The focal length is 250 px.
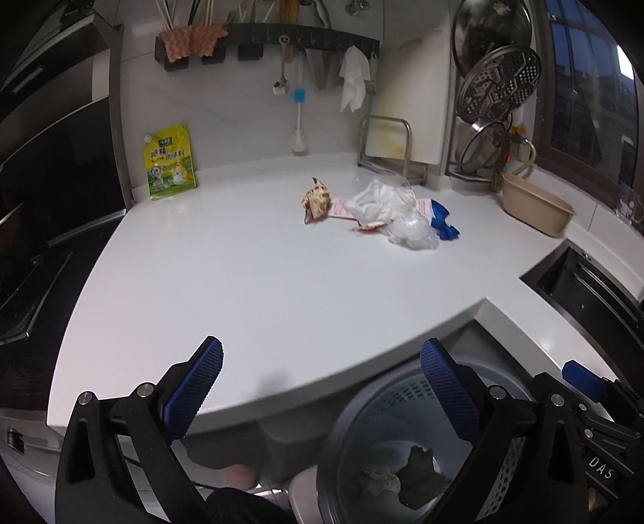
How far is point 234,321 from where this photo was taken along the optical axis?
0.682ft

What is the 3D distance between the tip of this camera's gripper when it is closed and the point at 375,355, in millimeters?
76

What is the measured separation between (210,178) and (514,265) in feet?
2.27

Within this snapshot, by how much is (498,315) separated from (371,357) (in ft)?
0.56

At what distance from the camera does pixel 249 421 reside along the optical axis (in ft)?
0.53

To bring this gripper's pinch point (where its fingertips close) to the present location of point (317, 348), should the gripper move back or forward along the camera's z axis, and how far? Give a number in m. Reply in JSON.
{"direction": "forward", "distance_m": 0.059}

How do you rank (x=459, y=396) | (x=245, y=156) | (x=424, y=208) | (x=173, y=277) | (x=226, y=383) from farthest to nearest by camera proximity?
(x=245, y=156) → (x=424, y=208) → (x=173, y=277) → (x=226, y=383) → (x=459, y=396)

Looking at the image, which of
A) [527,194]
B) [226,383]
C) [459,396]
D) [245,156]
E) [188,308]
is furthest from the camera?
[245,156]

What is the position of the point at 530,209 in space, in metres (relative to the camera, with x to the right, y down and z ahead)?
(0.488, -0.141, 0.411)

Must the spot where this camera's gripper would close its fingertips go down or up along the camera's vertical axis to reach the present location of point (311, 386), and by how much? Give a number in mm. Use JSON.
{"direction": "down", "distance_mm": 51}

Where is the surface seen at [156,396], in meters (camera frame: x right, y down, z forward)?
(-0.056, 0.043, 0.061)

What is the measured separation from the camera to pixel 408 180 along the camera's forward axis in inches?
22.46

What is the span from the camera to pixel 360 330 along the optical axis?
205 mm

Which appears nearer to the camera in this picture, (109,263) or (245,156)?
(109,263)

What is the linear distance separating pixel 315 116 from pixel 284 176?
0.20 m

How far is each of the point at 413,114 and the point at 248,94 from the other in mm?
412

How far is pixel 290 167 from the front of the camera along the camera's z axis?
64.9cm

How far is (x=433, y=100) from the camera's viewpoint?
423mm

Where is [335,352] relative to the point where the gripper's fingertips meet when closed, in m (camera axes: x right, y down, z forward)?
(0.011, 0.030, 0.056)

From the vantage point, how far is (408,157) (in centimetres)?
52.4

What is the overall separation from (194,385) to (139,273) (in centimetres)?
26.4

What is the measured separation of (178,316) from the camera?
207mm

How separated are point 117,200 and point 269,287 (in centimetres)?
49.9

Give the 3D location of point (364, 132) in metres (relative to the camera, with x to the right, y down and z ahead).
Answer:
(0.127, -0.414, 0.654)

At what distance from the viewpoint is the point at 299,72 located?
499 mm

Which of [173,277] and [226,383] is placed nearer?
[226,383]
